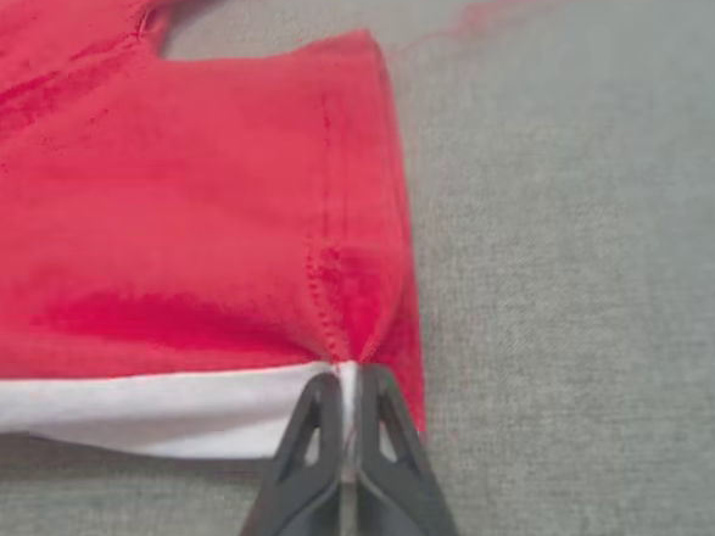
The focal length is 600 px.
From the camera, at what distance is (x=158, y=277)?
13.9 cm

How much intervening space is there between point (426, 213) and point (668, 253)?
5.5 centimetres

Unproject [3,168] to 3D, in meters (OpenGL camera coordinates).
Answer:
(-0.109, 0.030, -0.186)

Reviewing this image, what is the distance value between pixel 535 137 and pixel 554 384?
0.077m

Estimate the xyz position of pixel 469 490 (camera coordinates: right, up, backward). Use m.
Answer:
(0.020, -0.040, -0.106)

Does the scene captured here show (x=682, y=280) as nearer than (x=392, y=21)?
Yes

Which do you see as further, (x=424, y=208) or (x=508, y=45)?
(x=508, y=45)

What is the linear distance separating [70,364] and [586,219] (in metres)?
0.122

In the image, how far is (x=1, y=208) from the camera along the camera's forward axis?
17.2cm

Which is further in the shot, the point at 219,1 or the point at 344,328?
the point at 219,1

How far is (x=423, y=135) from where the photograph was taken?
0.174 metres

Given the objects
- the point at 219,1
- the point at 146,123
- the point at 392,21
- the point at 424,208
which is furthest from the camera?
the point at 219,1

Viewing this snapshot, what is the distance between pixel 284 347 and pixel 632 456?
0.069m

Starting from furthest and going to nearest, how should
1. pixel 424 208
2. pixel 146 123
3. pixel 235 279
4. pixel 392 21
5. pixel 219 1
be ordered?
1. pixel 219 1
2. pixel 392 21
3. pixel 146 123
4. pixel 424 208
5. pixel 235 279

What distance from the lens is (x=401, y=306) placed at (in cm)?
12.7

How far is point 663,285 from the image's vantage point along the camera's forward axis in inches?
5.06

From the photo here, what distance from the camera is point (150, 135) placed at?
18.4 cm

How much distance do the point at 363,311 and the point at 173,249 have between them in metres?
0.053

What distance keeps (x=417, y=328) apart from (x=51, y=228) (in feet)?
0.338

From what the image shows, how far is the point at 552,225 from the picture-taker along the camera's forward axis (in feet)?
0.473

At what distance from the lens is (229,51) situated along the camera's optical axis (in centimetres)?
23.1

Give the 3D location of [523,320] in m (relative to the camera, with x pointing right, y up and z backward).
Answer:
(0.035, -0.011, -0.128)

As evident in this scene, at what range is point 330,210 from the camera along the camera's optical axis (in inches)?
5.85
